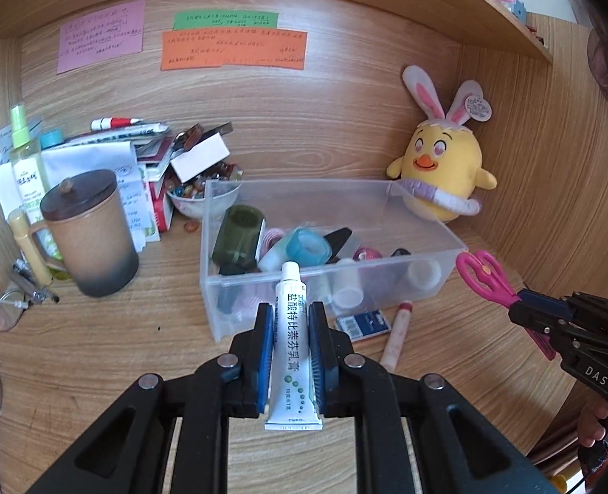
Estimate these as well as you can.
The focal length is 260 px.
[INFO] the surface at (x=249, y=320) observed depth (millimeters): 211
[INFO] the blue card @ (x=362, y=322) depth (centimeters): 23.8
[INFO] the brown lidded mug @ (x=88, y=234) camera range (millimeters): 176
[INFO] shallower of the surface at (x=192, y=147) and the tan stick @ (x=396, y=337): tan stick @ (x=396, y=337)
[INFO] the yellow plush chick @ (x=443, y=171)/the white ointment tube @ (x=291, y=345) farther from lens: yellow plush chick
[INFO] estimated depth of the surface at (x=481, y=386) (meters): 0.186
